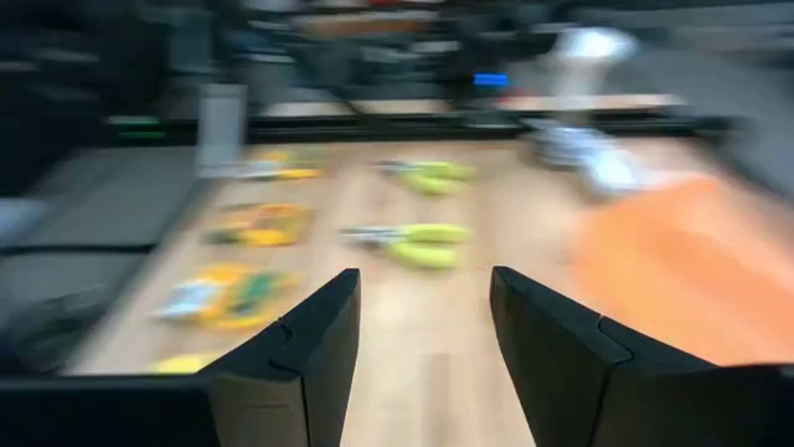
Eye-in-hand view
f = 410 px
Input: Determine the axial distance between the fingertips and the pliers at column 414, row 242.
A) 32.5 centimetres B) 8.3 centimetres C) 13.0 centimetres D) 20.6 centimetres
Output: A
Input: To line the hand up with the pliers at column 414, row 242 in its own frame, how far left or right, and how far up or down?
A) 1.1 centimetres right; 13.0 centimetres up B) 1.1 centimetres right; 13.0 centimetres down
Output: B
